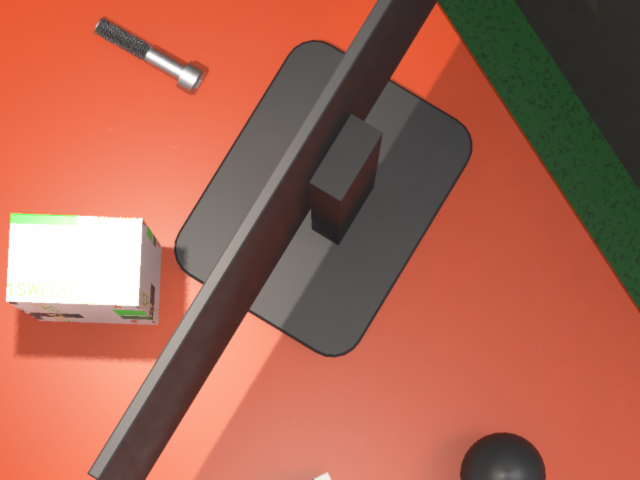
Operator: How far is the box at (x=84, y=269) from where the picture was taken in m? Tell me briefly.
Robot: Maybe 1.55 m.
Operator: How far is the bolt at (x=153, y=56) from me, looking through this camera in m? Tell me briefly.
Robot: 1.74 m from the camera.
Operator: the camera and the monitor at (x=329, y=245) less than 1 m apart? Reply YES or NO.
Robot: NO.
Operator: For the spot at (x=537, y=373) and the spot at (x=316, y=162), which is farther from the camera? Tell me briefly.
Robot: My answer is the spot at (x=537, y=373).
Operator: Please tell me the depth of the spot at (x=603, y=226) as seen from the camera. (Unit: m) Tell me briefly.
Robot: Roughly 2.36 m from the viewpoint.
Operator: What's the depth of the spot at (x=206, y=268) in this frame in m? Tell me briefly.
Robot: I'd estimate 1.73 m.
